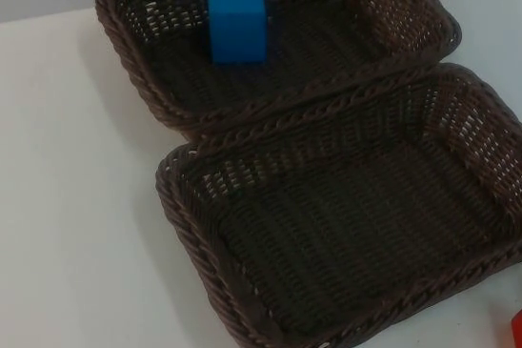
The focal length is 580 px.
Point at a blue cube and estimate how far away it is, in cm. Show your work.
Pixel: (238, 20)
Edge pixels: (210, 31), (266, 31)
Size in pixels = 266 - 210 = 56 px
Actual size ≈ 5.0 cm
Depth = focal length · actual size / size in pixels = 580 · 5.0 / 56 = 51.8 cm
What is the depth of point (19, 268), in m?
0.443
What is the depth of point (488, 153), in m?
0.507
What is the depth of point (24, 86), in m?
0.540
